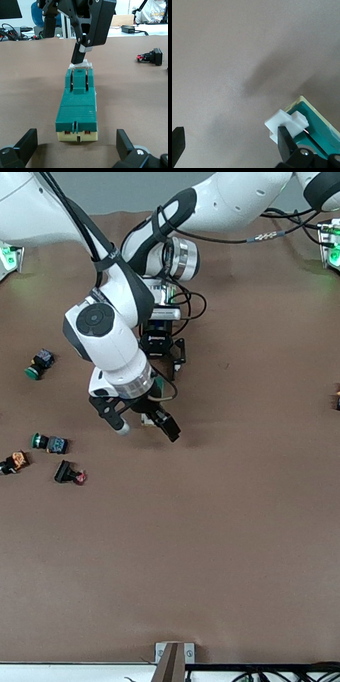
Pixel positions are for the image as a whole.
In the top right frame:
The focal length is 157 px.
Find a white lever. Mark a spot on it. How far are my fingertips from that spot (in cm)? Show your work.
Where the fingertips would meet: at (230, 128), depth ≈ 16.4 cm
White lever: at (285, 123), depth ≈ 14.7 cm
Ahead = object depth - fingertip depth = 14.7 - 16.4 = -1.7 cm
Right of the fingertips ≈ 5.3 cm
Down from the fingertips ≈ -1.1 cm
Straight-line distance = sqrt(ahead^2 + right^2 + down^2) = sqrt((-1.7)^2 + 5.3^2 + (-1.1)^2) = 5.7 cm
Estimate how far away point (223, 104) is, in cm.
22.2
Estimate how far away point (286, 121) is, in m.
0.147
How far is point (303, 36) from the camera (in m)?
0.169
